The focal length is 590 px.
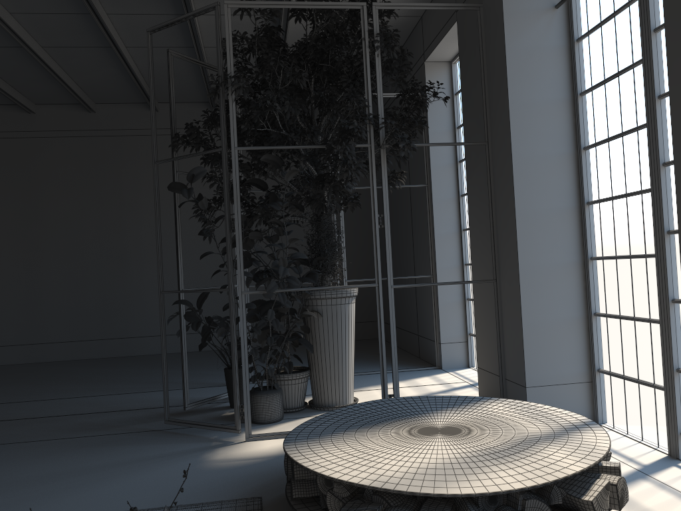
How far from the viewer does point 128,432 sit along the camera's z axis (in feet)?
16.3

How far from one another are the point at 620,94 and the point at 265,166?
279 centimetres

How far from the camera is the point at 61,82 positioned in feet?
28.0

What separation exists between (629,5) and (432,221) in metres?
3.63

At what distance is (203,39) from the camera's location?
24.9ft

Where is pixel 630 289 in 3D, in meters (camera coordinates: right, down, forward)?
(1.99, 0.23, 4.04)

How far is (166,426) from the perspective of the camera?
16.7 feet

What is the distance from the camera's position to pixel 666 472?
3.42 m

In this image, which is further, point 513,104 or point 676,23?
point 513,104

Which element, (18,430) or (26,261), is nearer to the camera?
(18,430)

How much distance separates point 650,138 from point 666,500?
2.12 meters

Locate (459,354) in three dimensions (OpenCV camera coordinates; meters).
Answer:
(1.45, 1.20, 7.18)

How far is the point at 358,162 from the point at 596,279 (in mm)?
2022

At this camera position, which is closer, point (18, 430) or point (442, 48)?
point (18, 430)

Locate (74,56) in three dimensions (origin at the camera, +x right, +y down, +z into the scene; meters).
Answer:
(-3.58, -2.67, 7.94)

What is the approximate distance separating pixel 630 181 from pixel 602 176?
34cm

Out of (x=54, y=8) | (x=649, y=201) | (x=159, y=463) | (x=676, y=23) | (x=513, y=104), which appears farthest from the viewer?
(x=54, y=8)

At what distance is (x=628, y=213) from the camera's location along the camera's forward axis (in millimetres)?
4024

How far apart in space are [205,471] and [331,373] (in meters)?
1.74

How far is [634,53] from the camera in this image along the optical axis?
12.7 feet

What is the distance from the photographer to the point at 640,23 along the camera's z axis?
12.3 ft

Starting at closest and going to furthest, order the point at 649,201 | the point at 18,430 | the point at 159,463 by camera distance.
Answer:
the point at 649,201, the point at 159,463, the point at 18,430

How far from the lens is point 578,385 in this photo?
4.50 m
